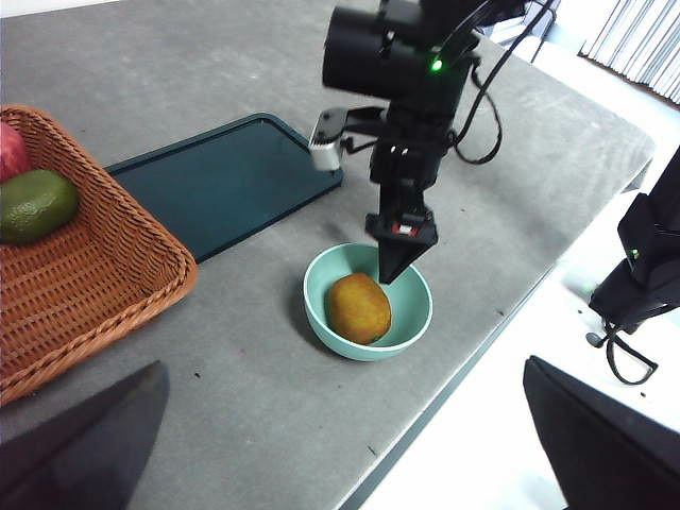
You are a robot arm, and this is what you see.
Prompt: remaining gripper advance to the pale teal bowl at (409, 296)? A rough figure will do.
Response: Roughly 0.32m.

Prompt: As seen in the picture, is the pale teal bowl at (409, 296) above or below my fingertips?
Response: In the picture, the pale teal bowl at (409, 296) is above the fingertips.

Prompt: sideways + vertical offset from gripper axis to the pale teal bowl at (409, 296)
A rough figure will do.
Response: Shift 0.06m right and 0.13m down.

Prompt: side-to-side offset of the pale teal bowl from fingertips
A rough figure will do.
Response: Approximately 0.06m right.

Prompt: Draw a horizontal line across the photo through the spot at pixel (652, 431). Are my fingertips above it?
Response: Yes.

